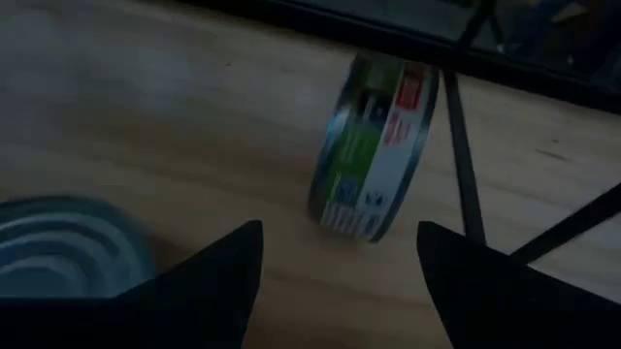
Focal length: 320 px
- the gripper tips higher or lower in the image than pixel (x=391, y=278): higher
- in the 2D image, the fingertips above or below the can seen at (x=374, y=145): below
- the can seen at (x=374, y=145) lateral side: right
